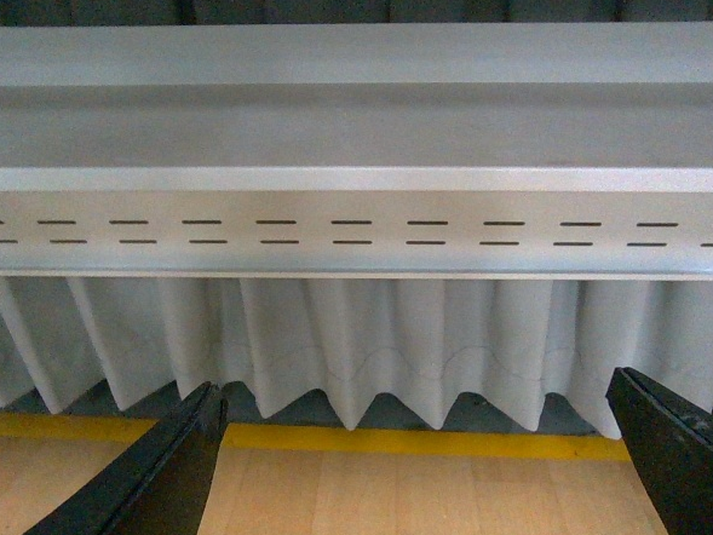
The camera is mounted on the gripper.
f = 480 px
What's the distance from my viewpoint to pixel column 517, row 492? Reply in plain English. The depth is 0.711 m.
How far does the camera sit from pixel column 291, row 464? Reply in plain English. Roughly 0.751 m.
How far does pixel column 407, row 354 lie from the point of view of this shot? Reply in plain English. About 0.761 m.
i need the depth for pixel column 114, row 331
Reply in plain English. I'd say 0.787 m.
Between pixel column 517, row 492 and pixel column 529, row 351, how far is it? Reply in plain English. approx 0.211 m
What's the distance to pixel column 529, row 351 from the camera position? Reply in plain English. Roughly 0.754 m.
